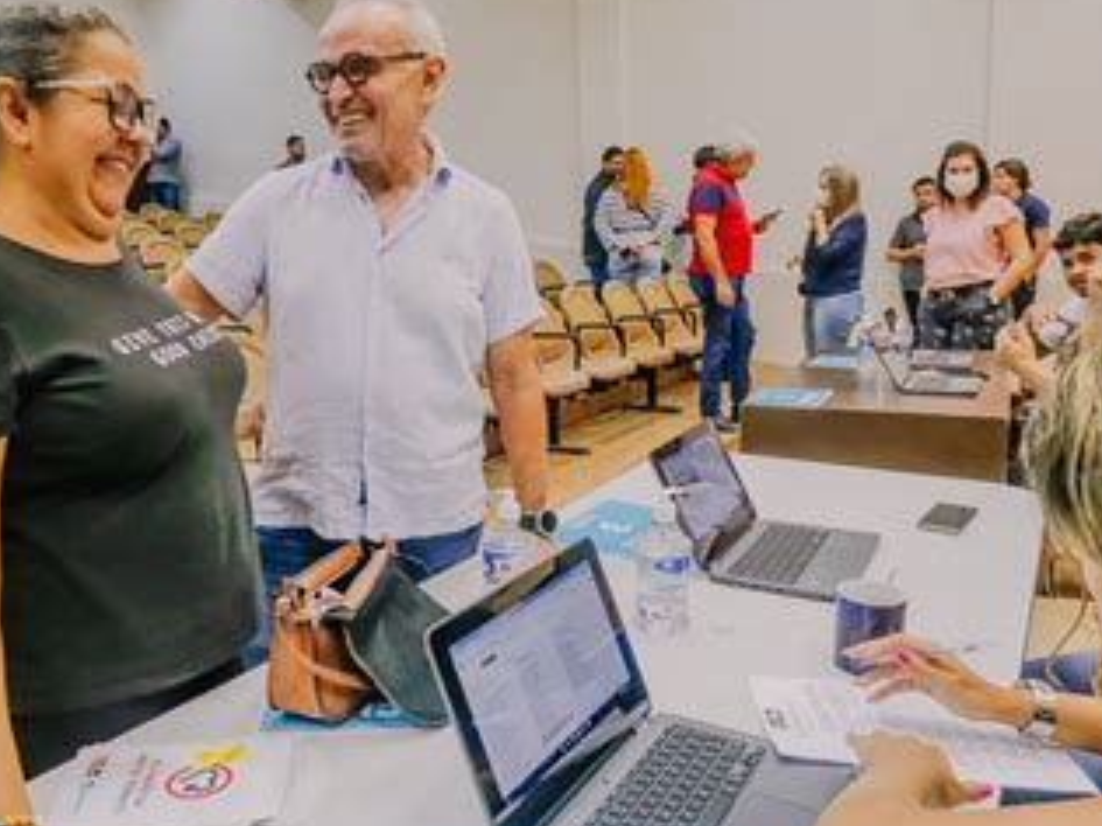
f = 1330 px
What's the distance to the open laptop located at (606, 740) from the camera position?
~119.0 centimeters
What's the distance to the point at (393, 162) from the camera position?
~169.2 centimeters
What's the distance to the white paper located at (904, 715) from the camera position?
~129.5 centimeters
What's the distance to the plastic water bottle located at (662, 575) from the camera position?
~150.8 centimeters
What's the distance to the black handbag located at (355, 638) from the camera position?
~122.6 centimeters
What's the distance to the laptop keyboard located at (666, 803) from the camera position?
~111.3 centimeters
